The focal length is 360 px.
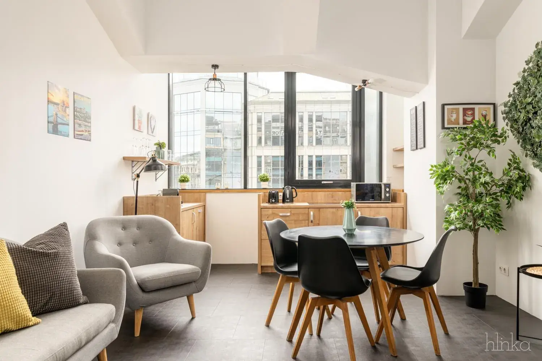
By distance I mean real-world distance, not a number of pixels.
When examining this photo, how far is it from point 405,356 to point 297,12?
113 inches

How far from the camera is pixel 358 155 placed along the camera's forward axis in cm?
544

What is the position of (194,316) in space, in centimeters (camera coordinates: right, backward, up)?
(-65, -309, -116)

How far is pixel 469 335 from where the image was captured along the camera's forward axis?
2717mm

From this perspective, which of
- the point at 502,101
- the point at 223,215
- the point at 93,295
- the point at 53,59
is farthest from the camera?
the point at 223,215

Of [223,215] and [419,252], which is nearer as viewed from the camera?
[419,252]

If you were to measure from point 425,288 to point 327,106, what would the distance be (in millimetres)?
3460

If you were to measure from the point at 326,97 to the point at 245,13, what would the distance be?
2059 mm

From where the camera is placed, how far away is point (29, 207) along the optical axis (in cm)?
246

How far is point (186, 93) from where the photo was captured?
18.2 ft

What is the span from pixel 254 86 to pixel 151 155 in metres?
1.92

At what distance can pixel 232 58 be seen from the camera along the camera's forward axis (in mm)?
3877

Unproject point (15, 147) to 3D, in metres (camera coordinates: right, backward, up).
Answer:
(-1.64, -2.33, 0.21)

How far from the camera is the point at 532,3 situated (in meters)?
3.06

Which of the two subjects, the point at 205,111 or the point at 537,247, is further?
the point at 205,111

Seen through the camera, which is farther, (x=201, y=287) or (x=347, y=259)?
(x=201, y=287)

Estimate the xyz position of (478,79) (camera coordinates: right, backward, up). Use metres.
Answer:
(2.08, -3.64, 1.01)

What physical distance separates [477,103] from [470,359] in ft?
8.00

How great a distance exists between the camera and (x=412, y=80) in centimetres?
390

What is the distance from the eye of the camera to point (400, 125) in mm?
5270

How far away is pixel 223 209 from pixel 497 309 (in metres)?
3.45

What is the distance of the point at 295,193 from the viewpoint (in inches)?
205

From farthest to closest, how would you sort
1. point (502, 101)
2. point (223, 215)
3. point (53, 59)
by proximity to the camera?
point (223, 215)
point (502, 101)
point (53, 59)
